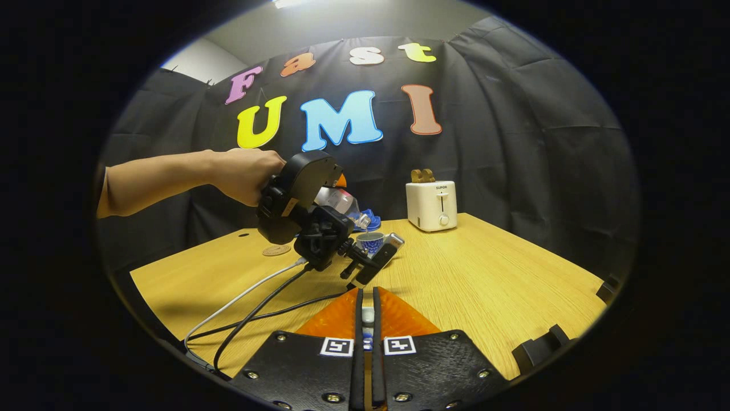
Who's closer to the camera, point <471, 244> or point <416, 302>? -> Pretty sure it's point <416, 302>.
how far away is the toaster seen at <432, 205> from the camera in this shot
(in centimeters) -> 50.5cm.
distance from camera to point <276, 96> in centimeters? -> The depth is 68.3cm.
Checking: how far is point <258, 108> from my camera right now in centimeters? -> Somewhere near 68.6cm.
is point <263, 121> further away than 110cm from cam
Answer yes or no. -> No.
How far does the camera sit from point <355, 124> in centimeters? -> 69.0cm.
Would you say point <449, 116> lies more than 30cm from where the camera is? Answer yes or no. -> Yes.
